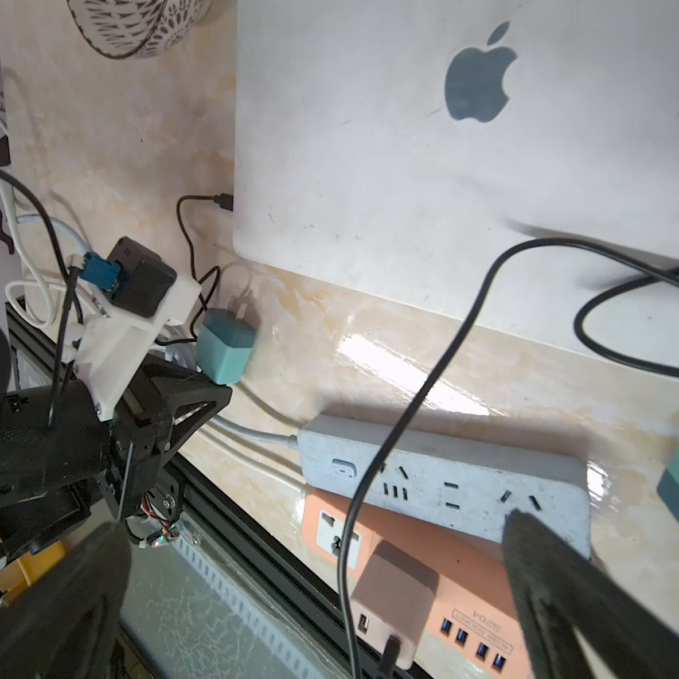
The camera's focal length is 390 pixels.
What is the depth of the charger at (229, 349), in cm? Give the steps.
Real span ~ 4.4 cm
Edges: (197, 337), (249, 357)
Span in the image = sqrt((249 - 197)**2 + (357 - 337)**2) = 56 px
Depth = focal length * real span / span in the image = 390 * 4.4 / 56 = 30.6 cm
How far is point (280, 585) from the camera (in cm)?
38.0
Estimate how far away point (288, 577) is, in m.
0.373
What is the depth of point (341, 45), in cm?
21.0
